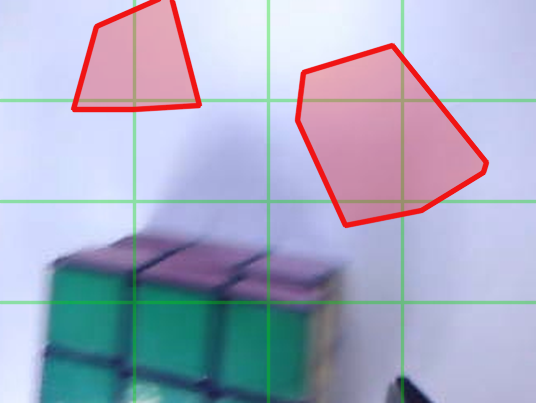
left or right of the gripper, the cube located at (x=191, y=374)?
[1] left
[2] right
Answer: 2
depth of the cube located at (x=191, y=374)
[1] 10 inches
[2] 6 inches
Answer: 2
